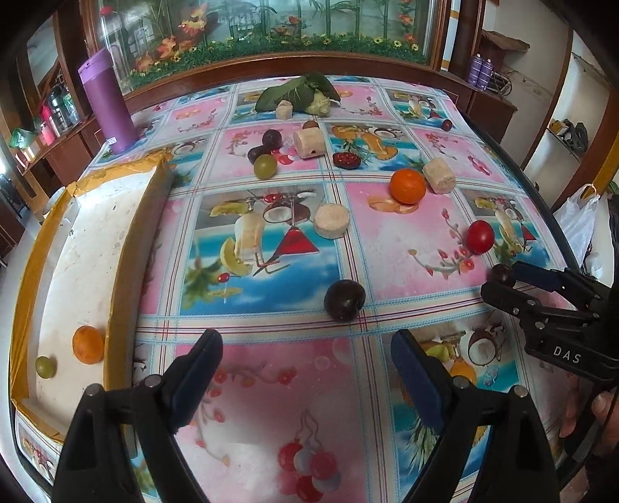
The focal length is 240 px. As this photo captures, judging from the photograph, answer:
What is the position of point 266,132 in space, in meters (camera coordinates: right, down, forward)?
(-0.046, -0.158, 0.246)

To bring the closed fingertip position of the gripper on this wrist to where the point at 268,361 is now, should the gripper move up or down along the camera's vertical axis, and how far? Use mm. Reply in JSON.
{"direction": "down", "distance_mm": 26}

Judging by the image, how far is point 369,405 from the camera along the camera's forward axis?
126mm

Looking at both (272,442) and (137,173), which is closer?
(272,442)

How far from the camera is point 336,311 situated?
0.475 feet

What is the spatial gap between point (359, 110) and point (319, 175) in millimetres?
210

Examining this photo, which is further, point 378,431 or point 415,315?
point 415,315

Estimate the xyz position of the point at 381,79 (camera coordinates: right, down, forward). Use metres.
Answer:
(0.166, -0.411, 0.381)

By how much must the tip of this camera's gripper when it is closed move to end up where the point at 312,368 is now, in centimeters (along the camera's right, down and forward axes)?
(0.4, 2.9, 1.0)

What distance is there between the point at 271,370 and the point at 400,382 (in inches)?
3.33

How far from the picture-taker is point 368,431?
0.12m

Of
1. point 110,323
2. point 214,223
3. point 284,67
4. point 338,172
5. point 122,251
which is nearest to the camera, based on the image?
point 110,323

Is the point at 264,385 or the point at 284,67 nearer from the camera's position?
the point at 264,385

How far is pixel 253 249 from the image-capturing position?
0.19m

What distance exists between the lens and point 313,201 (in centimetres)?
21.2

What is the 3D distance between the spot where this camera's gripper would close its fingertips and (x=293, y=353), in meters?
0.03

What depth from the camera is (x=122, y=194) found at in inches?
8.92

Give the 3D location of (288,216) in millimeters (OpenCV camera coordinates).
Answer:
(-15, -43, 202)

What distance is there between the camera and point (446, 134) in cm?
31.0

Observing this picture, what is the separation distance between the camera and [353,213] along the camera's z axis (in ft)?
0.67

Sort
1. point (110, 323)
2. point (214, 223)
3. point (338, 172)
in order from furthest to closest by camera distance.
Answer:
point (338, 172) → point (214, 223) → point (110, 323)

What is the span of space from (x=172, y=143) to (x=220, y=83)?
3.070 ft

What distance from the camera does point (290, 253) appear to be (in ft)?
0.60

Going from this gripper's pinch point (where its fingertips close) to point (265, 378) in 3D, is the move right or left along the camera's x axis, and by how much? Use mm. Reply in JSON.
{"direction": "left", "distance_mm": 25}

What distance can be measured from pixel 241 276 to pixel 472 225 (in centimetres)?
20.5

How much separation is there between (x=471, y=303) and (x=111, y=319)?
269mm

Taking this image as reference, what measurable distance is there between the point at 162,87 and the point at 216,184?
1.17 meters
